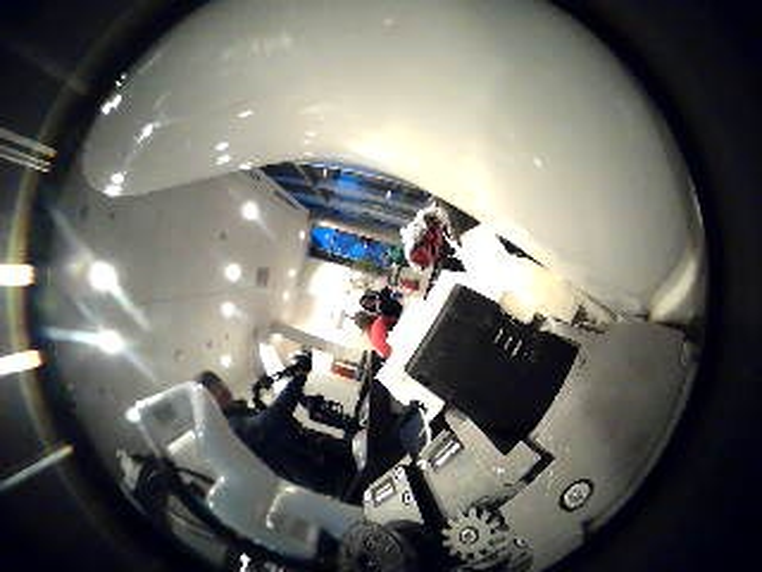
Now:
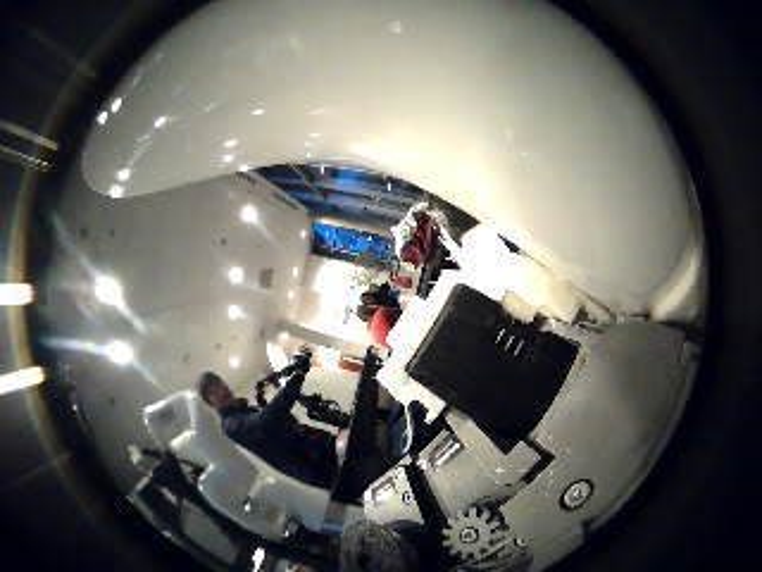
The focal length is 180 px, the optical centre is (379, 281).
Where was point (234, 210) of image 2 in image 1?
[235, 207]
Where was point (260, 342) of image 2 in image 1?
[253, 342]
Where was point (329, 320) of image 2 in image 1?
[324, 323]
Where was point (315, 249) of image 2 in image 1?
[312, 251]
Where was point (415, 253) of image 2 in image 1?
[424, 255]
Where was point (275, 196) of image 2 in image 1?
[276, 195]
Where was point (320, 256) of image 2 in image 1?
[317, 258]
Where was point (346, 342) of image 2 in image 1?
[339, 346]
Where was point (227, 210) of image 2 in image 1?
[228, 206]
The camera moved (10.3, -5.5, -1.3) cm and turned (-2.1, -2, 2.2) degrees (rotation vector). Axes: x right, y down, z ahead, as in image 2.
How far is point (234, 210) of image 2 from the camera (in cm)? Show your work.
In image 1: (235, 207)
Lens distortion: too large to triangulate
Depth by eye ≈ 286.7 cm
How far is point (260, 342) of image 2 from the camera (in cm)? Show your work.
In image 1: (253, 342)
Lens distortion: too large to triangulate
Depth by eye ≈ 414.9 cm
